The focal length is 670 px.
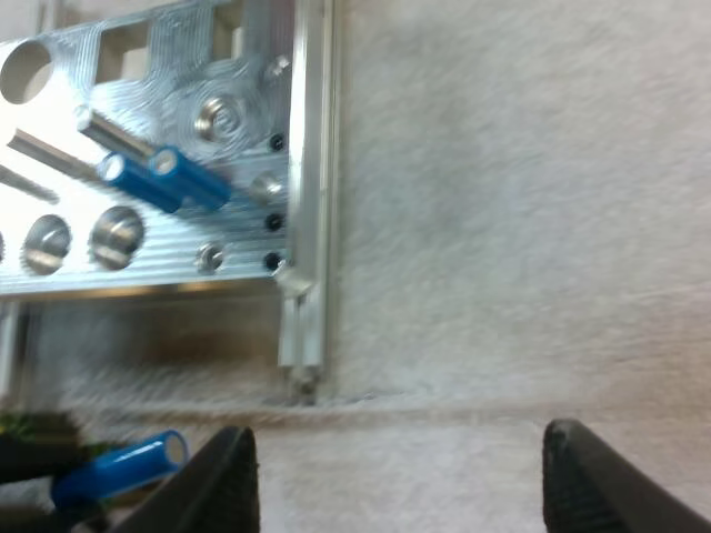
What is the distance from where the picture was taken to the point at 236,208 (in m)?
0.372

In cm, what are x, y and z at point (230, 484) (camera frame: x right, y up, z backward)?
(-2.0, -3.1, -10.1)

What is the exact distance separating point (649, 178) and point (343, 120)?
0.183 metres

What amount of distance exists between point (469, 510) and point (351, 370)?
0.322 feet

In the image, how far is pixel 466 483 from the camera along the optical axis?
1.152 feet

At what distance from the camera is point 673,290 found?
33.8 centimetres

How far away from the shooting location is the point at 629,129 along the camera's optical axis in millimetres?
366

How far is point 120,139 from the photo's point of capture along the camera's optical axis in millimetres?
384

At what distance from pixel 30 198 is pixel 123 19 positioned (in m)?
0.128

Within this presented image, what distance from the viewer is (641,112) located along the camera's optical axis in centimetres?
36.5

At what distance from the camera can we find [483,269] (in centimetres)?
37.5

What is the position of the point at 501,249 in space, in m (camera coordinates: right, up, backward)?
(0.076, 0.016, -0.374)

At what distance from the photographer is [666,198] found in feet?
1.149

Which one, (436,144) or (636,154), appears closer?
(636,154)

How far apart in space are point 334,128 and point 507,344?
6.65 inches

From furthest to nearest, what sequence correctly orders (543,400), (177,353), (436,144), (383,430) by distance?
(177,353) > (436,144) > (383,430) > (543,400)

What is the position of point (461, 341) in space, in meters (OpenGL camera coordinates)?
(0.053, -0.035, -0.370)

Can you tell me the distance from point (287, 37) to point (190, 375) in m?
0.212

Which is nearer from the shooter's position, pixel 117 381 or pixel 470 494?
pixel 470 494

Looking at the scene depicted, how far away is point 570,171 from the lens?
37.1 centimetres

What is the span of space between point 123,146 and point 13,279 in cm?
11.1

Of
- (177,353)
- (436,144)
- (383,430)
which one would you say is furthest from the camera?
(177,353)

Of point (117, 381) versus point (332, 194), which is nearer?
point (332, 194)
